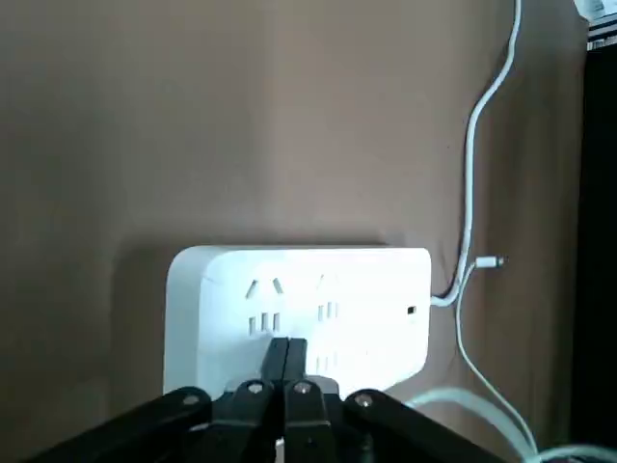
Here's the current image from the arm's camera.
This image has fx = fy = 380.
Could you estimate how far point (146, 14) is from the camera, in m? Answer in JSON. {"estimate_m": 0.143}
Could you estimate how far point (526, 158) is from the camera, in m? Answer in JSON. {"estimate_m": 0.566}
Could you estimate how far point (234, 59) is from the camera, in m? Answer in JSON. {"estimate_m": 0.174}
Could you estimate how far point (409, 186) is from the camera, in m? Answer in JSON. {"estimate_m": 0.299}
